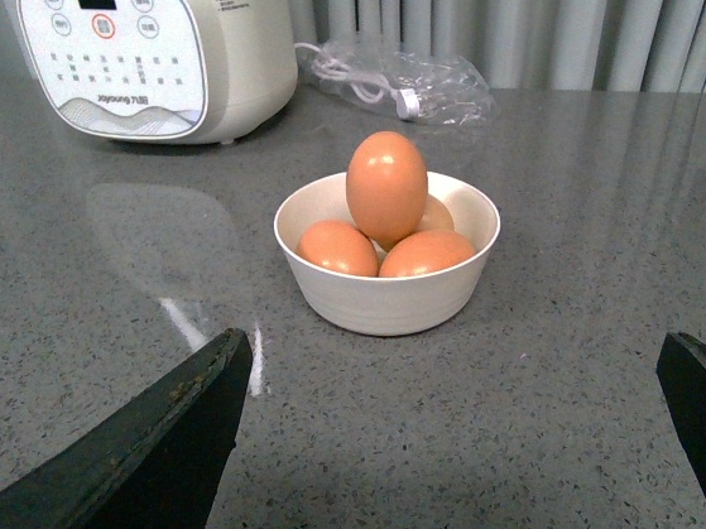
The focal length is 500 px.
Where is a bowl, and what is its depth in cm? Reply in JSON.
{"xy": [363, 304], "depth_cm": 23.7}
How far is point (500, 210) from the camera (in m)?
0.379
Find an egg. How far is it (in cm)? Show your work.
Location: (330, 244)
Endpoints: (303, 234), (378, 259)
Size in the image = √((378 - 303)² + (259 - 234)²) = 79 px
Actual size ≈ 4.3 cm
Distance = focal length · actual size / size in the image = 500 · 4.3 / 79 = 27.2 cm
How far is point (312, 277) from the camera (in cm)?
23.8
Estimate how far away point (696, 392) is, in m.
0.088
